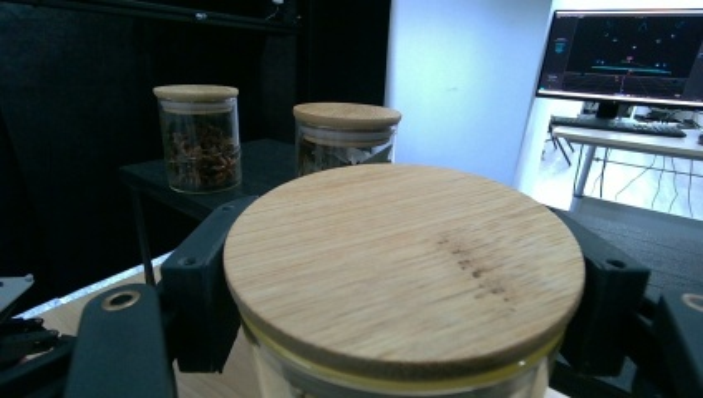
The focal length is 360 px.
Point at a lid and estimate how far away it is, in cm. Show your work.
Pixel: (405, 257)
Endpoints: (226, 281), (584, 281)
Size in the image = 584 − 226 = 358 px
Actual size ≈ 6.7 cm
Distance from the camera = focal length × actual size ÷ size in the image = 360 × 6.7 ÷ 358 = 6.7 cm
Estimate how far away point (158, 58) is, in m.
1.18
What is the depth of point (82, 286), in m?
1.20
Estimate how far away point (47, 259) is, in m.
1.09
